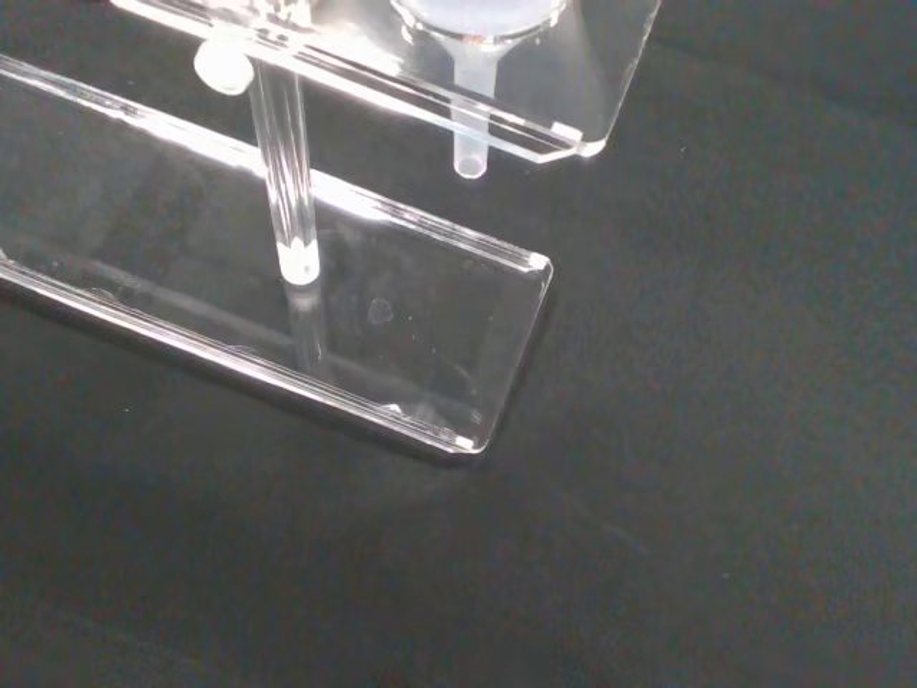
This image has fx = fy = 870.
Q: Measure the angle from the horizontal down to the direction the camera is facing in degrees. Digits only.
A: 64
